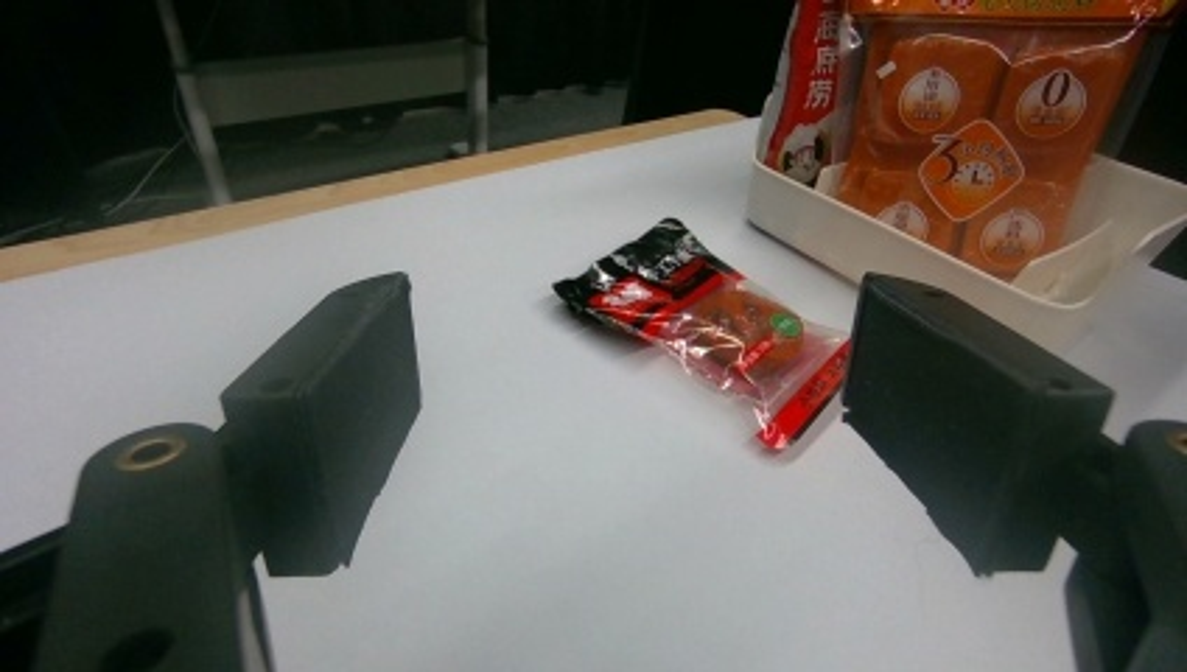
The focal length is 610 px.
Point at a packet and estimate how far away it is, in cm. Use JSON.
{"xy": [656, 289], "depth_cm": 36.2}
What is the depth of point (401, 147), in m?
2.069
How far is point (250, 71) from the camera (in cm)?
149.3
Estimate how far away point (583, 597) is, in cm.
22.1
